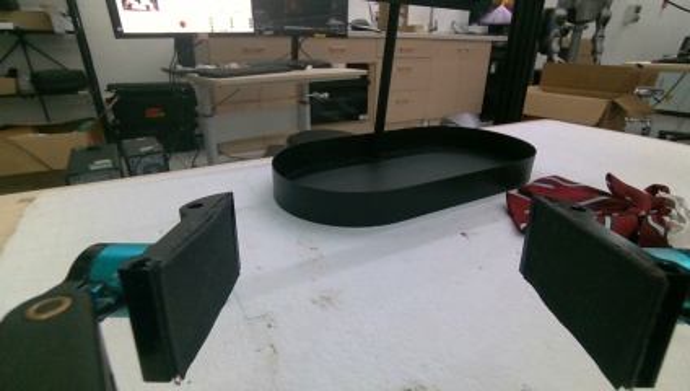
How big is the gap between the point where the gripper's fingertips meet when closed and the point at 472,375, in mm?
97

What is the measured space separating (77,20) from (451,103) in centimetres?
298.8

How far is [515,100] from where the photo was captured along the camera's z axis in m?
1.44

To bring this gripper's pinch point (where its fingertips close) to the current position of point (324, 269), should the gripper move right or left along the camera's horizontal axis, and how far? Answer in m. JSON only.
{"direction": "left", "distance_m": 0.023}

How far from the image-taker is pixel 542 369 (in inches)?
6.32

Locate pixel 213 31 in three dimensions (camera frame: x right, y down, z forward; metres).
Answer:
(-0.590, -0.736, 1.579)

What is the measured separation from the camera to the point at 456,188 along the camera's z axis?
306 mm

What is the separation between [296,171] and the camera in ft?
1.26

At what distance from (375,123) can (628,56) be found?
4.61 m

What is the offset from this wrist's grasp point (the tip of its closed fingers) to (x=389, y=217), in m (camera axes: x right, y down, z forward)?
(0.026, 0.010, 0.170)

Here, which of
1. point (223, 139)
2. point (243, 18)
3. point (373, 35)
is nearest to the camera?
point (243, 18)

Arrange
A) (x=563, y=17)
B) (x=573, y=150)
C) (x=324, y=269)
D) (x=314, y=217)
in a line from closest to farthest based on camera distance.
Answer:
1. (x=324, y=269)
2. (x=314, y=217)
3. (x=573, y=150)
4. (x=563, y=17)

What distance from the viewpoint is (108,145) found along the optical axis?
153.0 cm

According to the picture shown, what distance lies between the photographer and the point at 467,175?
308mm

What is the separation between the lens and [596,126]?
1.76m

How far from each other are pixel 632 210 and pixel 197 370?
32.4cm

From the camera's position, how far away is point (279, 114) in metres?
2.02

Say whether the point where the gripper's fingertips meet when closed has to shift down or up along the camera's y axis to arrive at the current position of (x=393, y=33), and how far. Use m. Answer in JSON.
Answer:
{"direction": "up", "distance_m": 0.177}

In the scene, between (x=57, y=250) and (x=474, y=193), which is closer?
(x=57, y=250)

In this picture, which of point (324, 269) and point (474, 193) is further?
point (474, 193)

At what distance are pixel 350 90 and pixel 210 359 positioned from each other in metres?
2.88

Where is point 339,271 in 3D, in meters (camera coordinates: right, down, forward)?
(-0.004, 0.049, 0.228)

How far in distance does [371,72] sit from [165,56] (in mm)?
1607

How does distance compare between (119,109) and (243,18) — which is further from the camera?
(119,109)

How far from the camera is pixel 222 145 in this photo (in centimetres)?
251.1

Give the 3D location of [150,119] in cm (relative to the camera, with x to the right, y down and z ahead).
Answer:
(-136.7, -53.3, 246.8)

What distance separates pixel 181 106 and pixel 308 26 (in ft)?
3.87
